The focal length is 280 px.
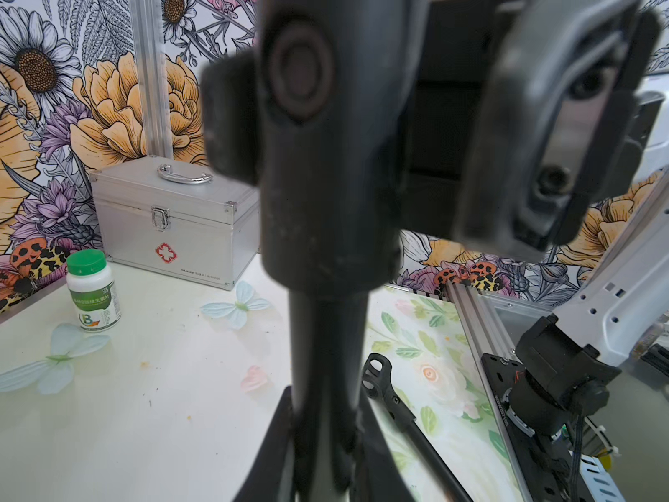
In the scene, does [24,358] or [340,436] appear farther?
[24,358]

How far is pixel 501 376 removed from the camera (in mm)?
466

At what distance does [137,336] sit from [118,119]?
406 millimetres

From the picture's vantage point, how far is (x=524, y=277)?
0.664m

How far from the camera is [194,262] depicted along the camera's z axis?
503 millimetres

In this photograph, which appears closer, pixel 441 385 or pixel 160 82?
pixel 441 385

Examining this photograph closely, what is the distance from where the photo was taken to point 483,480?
0.342 m

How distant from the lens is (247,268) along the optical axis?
1.934 feet

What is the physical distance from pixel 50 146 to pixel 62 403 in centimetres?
36.5

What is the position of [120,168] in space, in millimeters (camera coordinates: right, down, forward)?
(-386, -140, 489)

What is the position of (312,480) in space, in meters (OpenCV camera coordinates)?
(-0.006, 0.053, 0.071)

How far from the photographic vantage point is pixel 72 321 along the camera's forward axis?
1.339 ft

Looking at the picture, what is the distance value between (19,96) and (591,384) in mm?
818

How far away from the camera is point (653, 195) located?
21.94 inches

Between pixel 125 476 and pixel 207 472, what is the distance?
77 mm

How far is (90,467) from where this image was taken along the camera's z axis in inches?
11.04

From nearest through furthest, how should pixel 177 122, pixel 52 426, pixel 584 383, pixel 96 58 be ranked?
1. pixel 52 426
2. pixel 584 383
3. pixel 96 58
4. pixel 177 122

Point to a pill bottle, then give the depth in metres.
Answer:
(92, 291), 0.371 metres
